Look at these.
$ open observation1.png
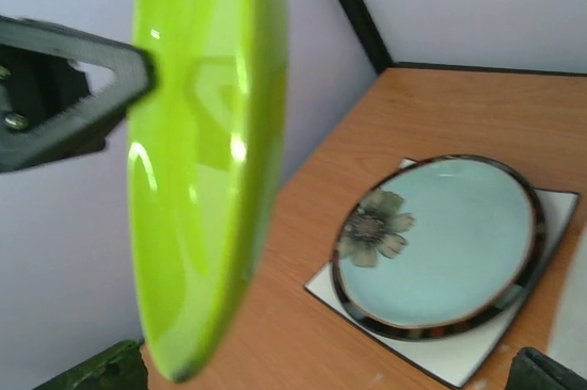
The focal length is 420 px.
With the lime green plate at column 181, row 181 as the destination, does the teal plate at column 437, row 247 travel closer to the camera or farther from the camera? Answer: closer
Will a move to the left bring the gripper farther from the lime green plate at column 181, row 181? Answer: no
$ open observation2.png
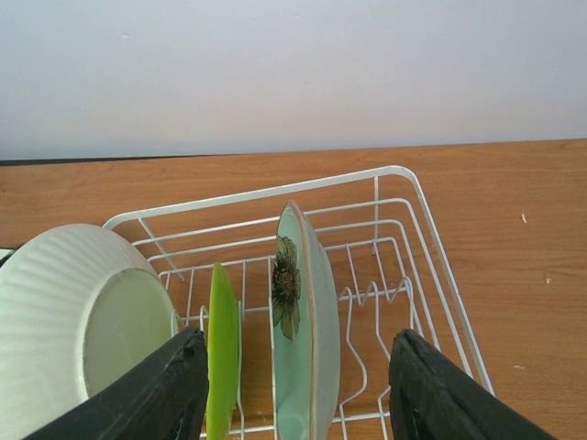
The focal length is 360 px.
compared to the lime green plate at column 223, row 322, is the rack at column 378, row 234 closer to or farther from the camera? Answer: farther
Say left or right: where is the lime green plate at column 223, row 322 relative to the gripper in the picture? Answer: left
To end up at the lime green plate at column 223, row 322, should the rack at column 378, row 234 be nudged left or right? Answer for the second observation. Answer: left
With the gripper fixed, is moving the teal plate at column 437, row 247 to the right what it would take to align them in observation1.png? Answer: no
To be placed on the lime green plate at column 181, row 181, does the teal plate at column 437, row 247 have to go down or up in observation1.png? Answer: up
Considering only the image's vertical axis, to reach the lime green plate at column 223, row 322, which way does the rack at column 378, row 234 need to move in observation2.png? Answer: down
